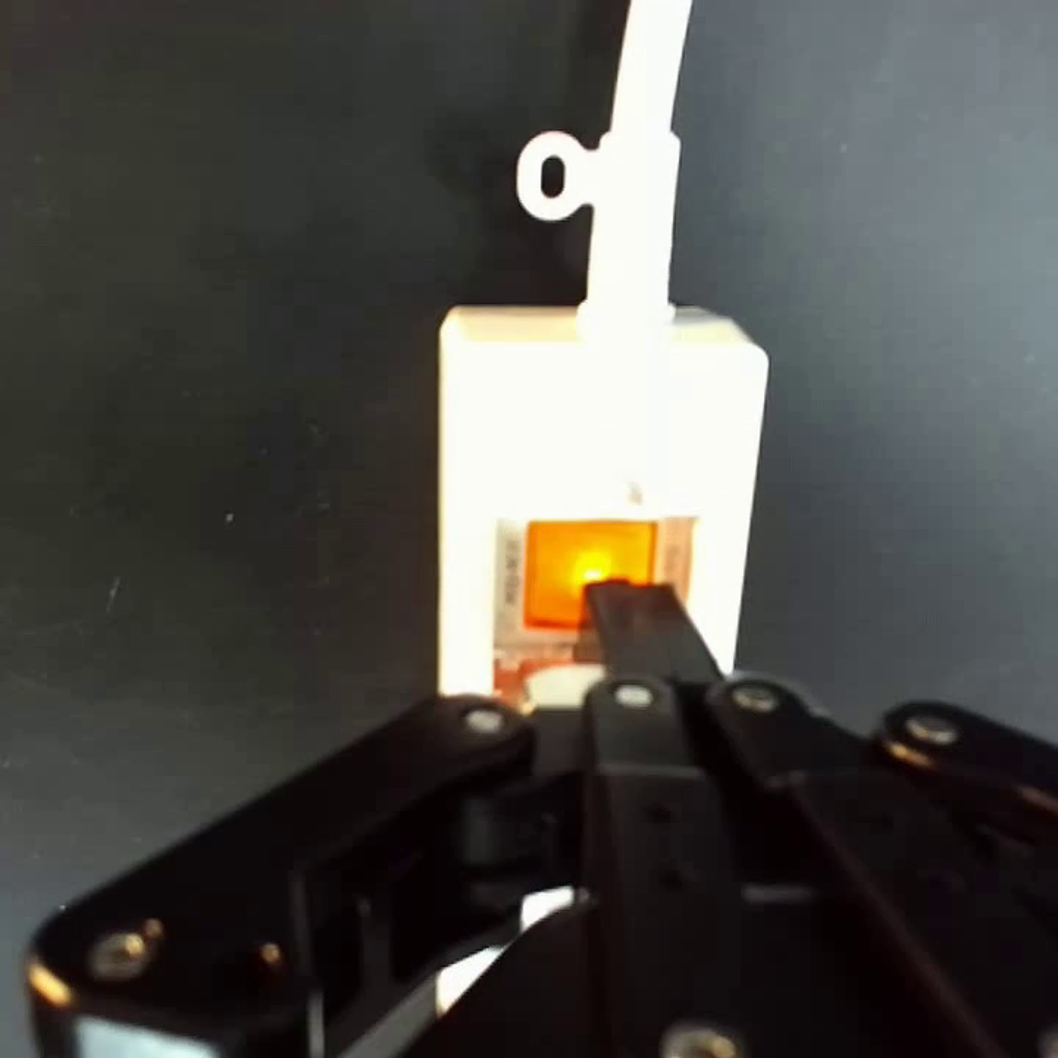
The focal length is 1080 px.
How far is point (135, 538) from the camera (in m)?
0.21
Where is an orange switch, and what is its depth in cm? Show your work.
Position in the image: (582, 553)
Edge pixels: (526, 571), (651, 576)
Size in pixels = √((651 − 526)² + (576 − 571)²) = 125 px
Actual size ≈ 2.1 cm
Depth = focal length × actual size ÷ size in pixels = 1080 × 2.1 ÷ 125 = 18.1 cm
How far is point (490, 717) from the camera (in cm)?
12.0
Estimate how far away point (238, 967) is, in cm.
8.7
